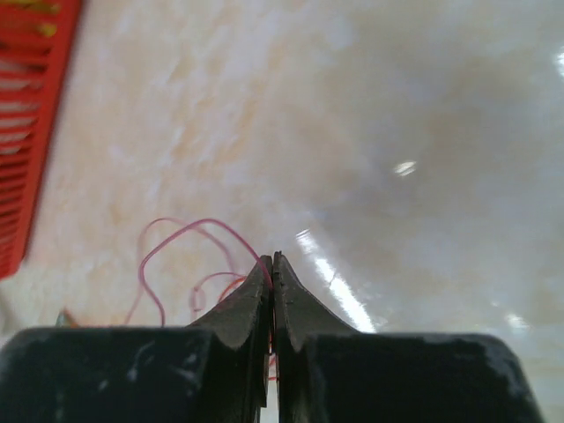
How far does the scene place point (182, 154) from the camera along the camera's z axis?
0.734 feet

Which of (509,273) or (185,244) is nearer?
(509,273)

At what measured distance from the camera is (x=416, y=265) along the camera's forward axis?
16.3 centimetres

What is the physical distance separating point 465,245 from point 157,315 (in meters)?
0.238

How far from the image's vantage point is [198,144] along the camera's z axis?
0.703ft

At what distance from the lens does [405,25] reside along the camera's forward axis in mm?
140

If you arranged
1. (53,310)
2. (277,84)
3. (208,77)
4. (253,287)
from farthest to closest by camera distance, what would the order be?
(53,310) → (208,77) → (277,84) → (253,287)

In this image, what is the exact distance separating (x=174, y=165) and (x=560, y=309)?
21.7 cm

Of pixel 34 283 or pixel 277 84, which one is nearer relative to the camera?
pixel 277 84

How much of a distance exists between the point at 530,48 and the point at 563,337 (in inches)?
4.46

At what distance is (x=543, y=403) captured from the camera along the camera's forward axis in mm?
149

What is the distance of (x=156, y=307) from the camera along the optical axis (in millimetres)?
282

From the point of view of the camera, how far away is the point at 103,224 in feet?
0.960

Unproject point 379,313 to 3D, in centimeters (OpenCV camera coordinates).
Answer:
(5.1, 5.1, 17.9)

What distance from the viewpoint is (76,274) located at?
1.117ft

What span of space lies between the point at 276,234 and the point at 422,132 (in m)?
0.095

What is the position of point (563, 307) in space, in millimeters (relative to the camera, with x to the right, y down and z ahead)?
(112, 37, 136)

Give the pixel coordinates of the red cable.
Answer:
[189, 227]
